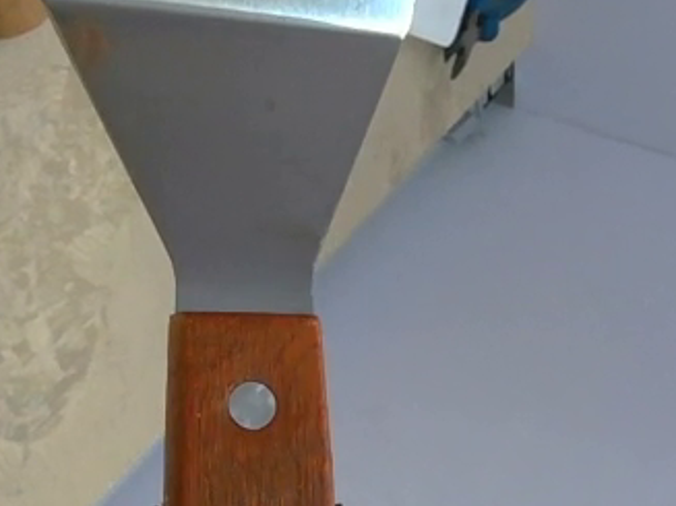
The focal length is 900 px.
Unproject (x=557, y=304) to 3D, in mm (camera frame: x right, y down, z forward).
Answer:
(146, 36, 617)

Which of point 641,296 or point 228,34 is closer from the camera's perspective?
point 228,34

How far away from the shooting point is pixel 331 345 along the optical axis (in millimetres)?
599

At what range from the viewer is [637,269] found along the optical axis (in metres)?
0.64

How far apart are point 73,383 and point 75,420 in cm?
2.2

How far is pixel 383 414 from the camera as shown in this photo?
55.4 cm

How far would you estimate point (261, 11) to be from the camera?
9.1 cm

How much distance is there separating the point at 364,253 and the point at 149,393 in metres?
0.24

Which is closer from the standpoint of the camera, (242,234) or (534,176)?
(242,234)

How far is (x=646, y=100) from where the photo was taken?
2.372 ft

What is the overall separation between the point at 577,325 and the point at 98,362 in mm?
326

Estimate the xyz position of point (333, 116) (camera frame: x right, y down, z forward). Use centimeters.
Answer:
(-0.1, -1.5, 10.3)

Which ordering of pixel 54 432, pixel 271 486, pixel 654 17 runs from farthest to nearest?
1. pixel 654 17
2. pixel 54 432
3. pixel 271 486

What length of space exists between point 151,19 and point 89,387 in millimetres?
360

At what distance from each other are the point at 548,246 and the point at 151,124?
23.06 inches

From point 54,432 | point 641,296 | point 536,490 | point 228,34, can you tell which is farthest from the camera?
point 641,296

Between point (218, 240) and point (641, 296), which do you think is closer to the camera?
point (218, 240)

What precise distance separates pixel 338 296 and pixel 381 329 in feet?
0.14

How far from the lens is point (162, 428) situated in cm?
49.7

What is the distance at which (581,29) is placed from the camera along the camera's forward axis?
720 mm

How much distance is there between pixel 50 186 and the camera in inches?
14.19

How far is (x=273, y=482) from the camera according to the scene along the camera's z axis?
0.374 ft

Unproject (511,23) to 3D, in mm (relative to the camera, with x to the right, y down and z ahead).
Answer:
(129, -172, 704)
